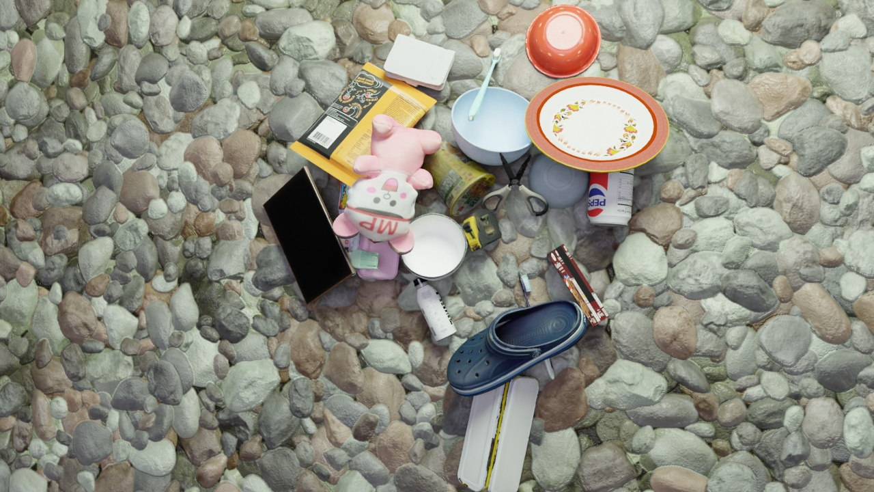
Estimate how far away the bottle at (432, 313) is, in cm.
110.4
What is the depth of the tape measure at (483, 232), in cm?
108.1
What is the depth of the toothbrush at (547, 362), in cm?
108.5
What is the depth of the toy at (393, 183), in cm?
103.0
